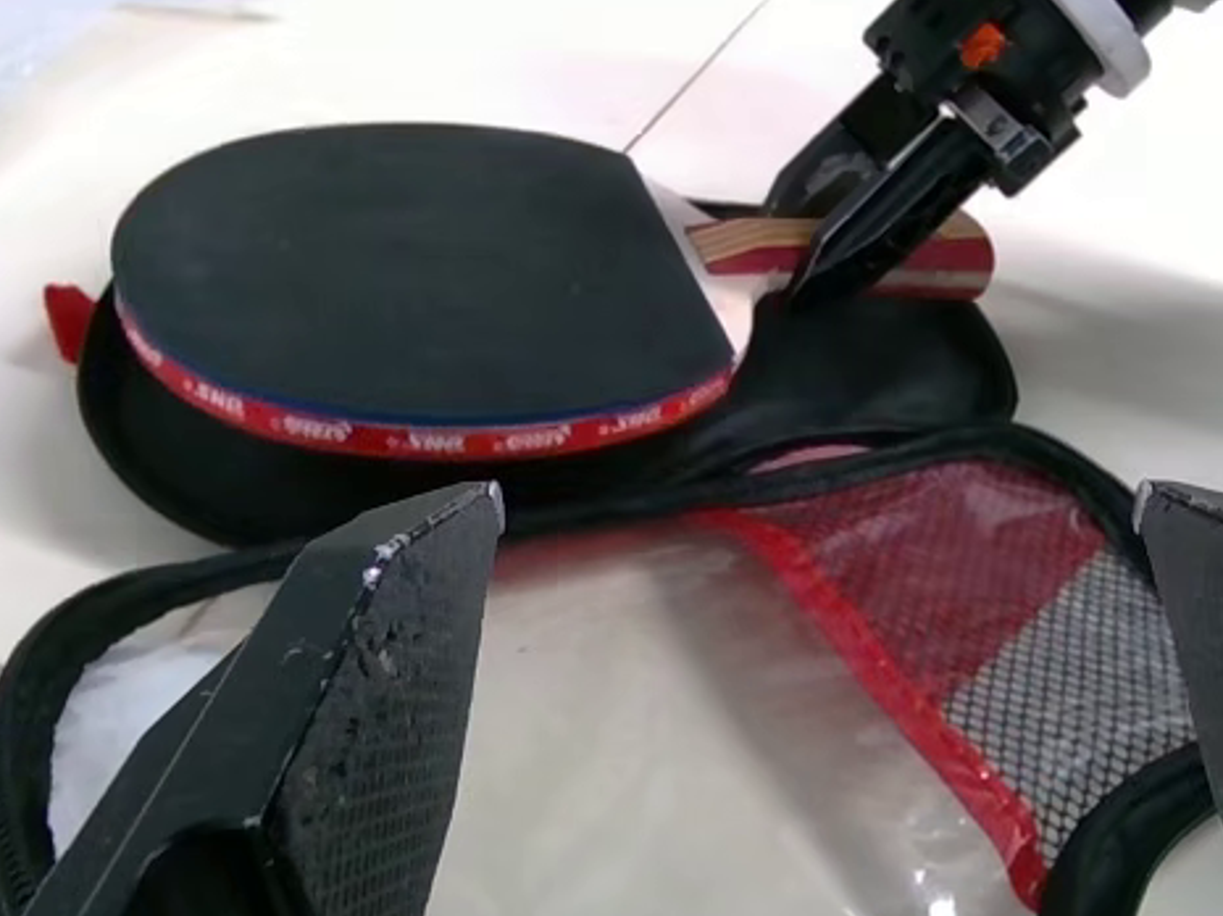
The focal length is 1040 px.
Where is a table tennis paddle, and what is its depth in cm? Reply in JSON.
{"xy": [572, 309], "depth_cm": 26.7}
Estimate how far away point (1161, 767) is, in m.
0.219
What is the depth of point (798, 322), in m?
0.327
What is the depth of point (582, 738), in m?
0.231
